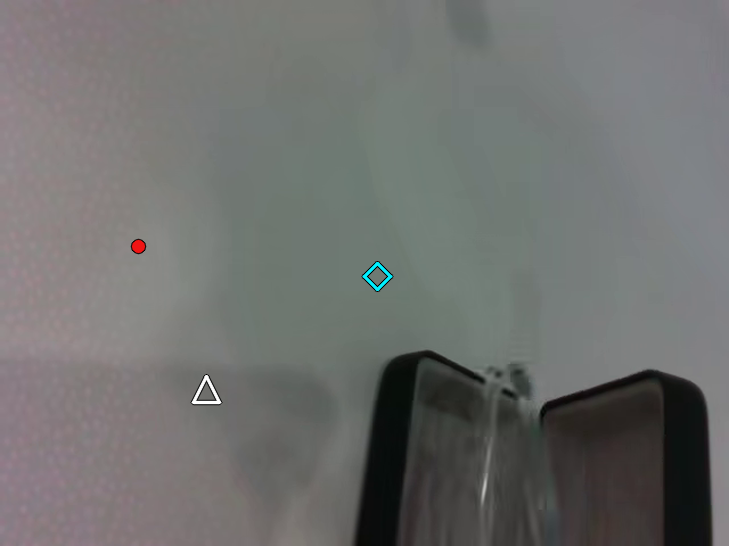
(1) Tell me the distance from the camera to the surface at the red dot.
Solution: roughly 165 mm
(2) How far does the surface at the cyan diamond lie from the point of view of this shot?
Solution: roughly 216 mm
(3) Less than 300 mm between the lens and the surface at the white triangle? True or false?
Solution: true
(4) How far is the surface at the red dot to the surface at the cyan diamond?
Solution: roughly 77 mm
